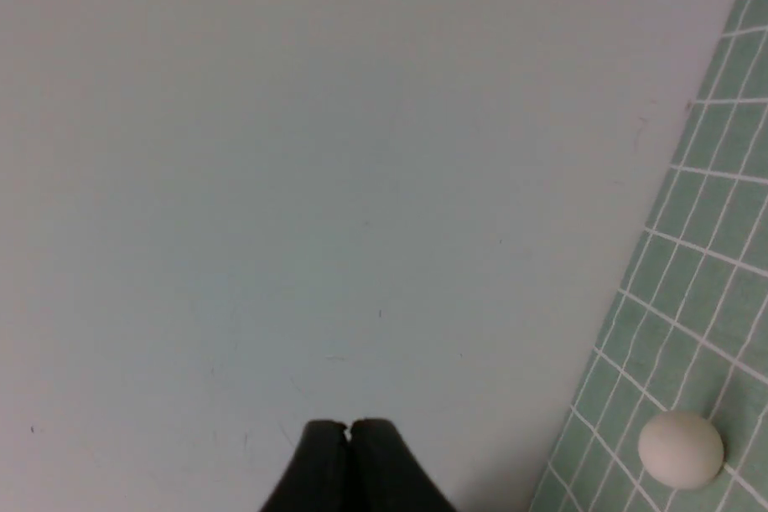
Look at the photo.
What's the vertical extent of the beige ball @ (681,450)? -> 3.7cm
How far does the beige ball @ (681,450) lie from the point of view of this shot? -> 38.3cm
